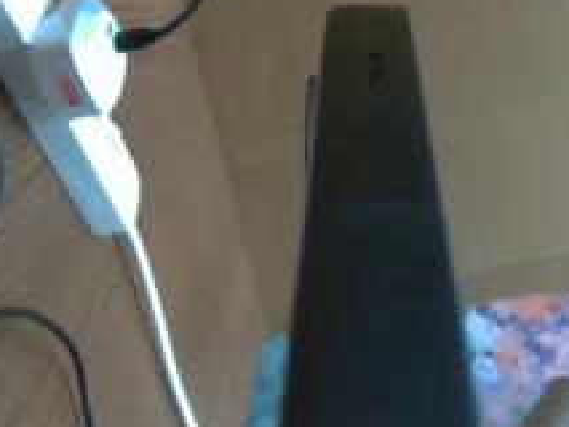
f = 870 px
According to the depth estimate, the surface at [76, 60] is 47 centimetres from the camera.
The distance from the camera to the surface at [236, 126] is 98 centimetres.
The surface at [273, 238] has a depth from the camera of 102 centimetres.
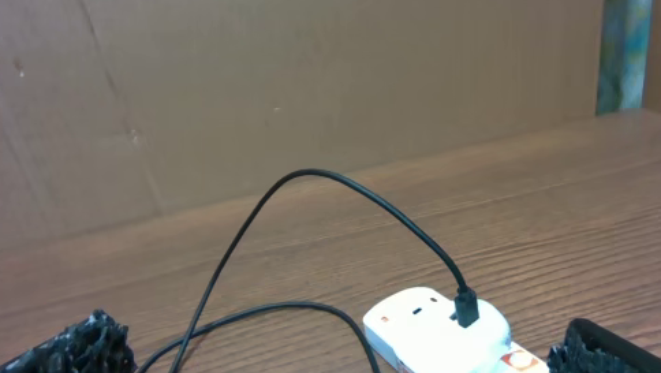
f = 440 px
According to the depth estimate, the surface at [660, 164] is 50 centimetres from the camera.
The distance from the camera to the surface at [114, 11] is 54 centimetres.
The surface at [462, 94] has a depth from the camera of 63 centimetres.
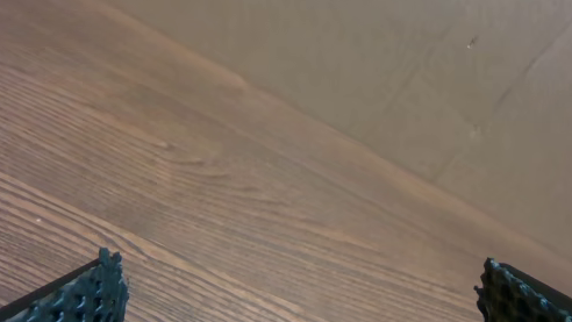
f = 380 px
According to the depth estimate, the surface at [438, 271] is 45 centimetres from the camera.
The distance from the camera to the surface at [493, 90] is 58 centimetres.
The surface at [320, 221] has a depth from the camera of 42 centimetres.
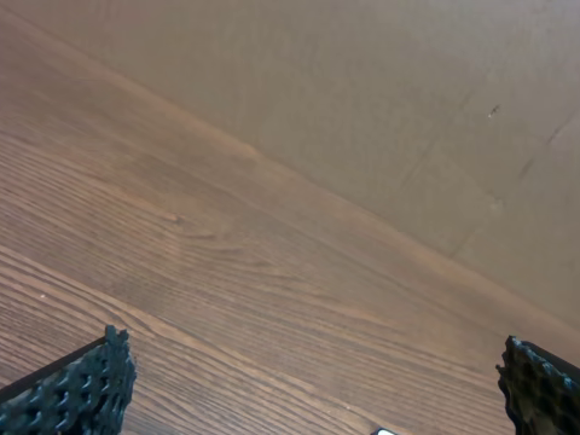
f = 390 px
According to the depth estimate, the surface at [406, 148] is 59 centimetres from the camera.
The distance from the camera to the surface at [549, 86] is 52 centimetres.
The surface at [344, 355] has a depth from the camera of 35 centimetres.
